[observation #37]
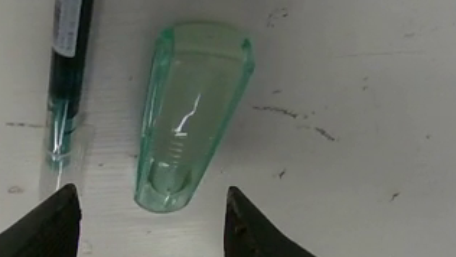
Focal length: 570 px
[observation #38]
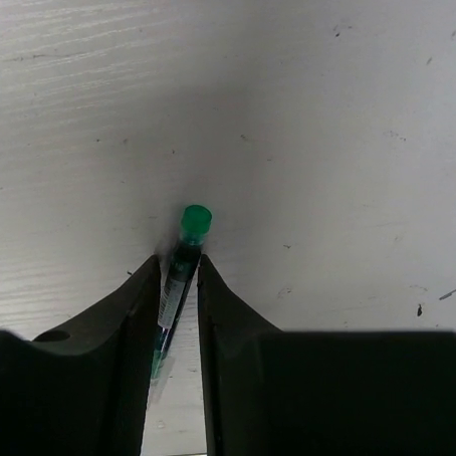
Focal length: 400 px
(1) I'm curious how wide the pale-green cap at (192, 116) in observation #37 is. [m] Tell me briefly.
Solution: Something like 0.025 m.
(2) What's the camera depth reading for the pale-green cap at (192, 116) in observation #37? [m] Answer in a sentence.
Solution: It's roughly 0.163 m from the lens.
